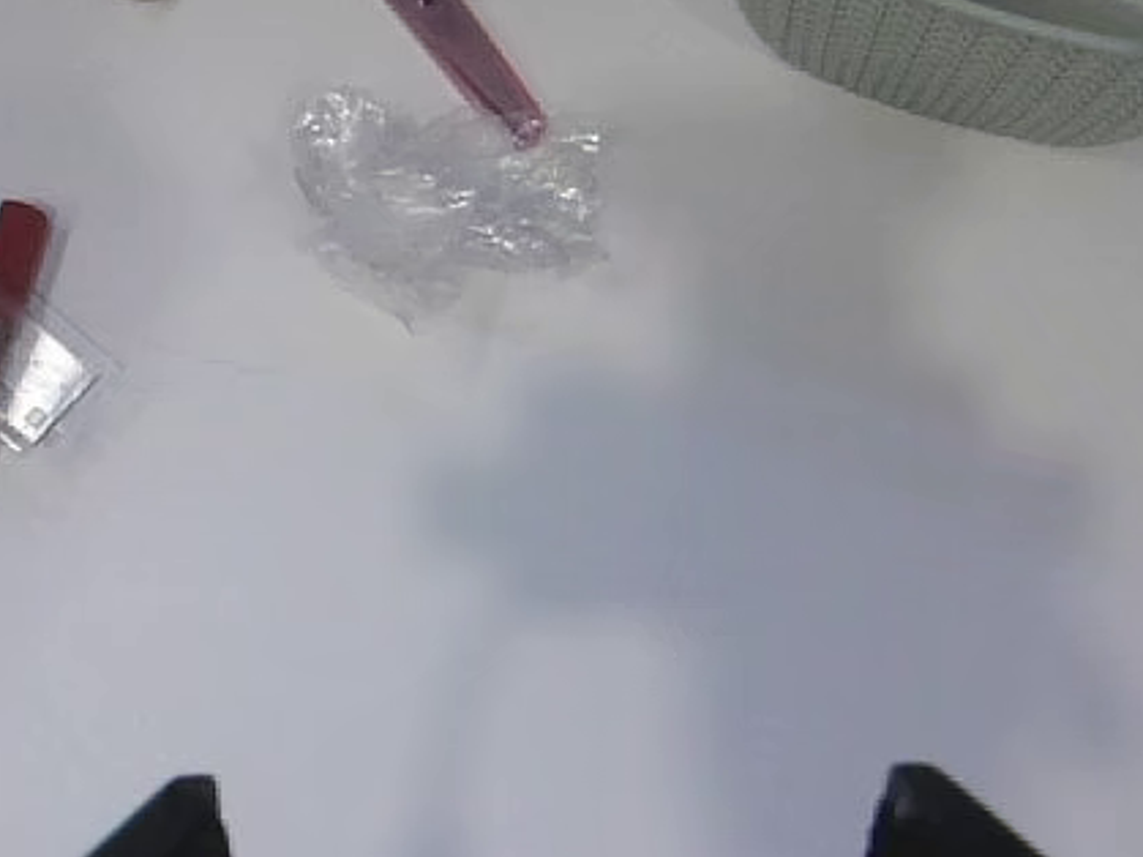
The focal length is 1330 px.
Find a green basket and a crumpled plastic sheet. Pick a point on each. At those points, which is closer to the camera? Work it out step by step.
Green basket: pixel (1040, 36), depth: about 29.7 cm
Crumpled plastic sheet: pixel (443, 184), depth: about 37.4 cm
Compare the depths: 29.7 < 37.4
Closer to the camera: green basket
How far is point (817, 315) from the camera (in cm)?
36.7
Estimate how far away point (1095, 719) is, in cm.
34.9
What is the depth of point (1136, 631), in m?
0.352
